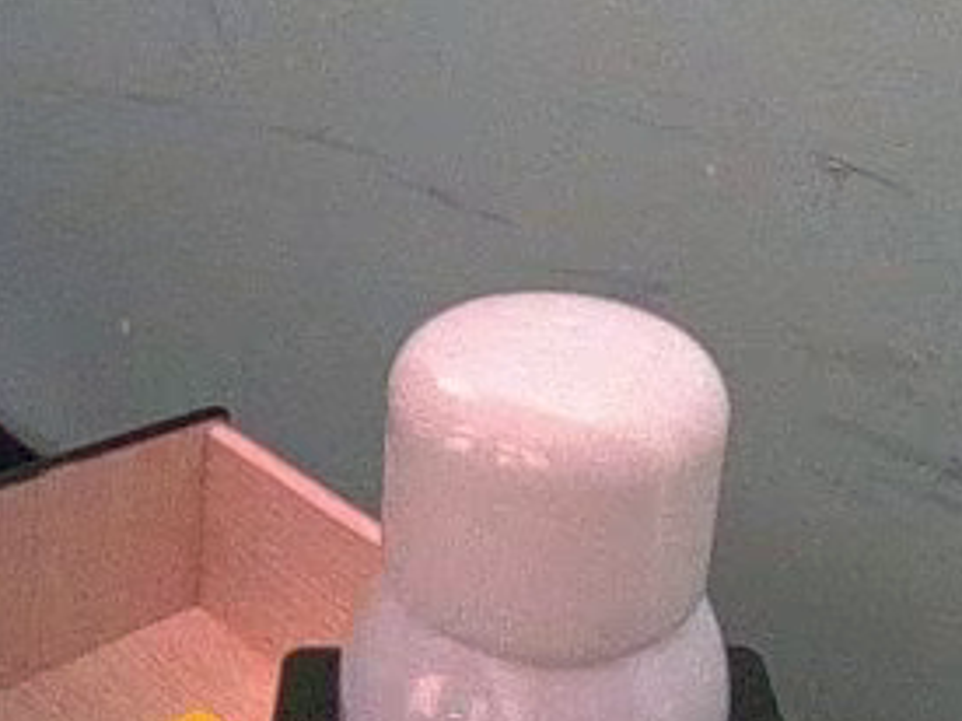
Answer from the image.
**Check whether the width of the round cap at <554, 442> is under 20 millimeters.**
No.

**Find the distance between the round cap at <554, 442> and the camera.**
Roughly 121 millimeters.

